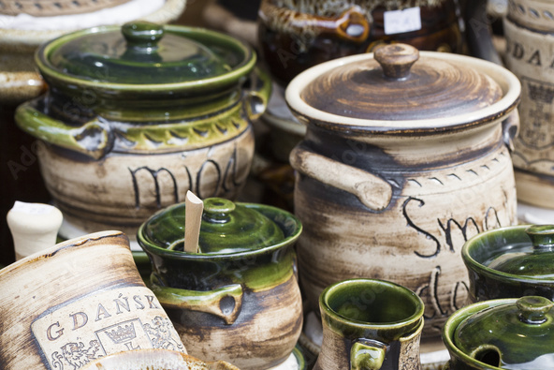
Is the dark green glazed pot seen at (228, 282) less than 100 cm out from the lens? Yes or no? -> yes
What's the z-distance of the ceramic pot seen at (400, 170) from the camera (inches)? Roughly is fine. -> 35 in
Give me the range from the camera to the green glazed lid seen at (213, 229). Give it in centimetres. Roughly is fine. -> 86 cm
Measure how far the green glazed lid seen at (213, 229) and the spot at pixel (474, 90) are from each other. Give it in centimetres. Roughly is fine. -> 19 cm
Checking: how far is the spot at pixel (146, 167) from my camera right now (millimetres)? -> 958 mm
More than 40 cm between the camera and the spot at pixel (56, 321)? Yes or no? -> yes
